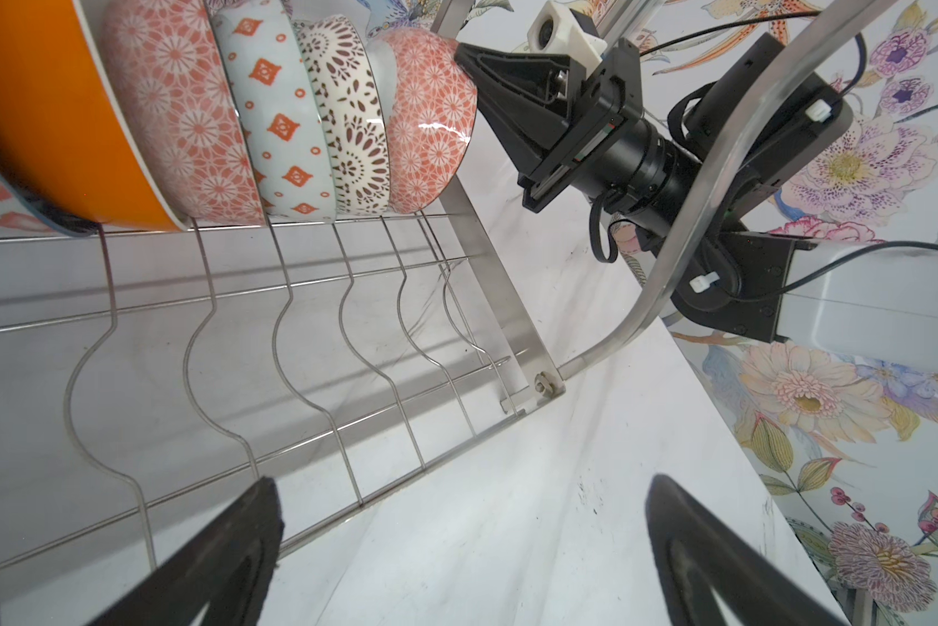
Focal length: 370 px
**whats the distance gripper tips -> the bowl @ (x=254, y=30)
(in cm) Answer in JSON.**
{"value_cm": 20.1}

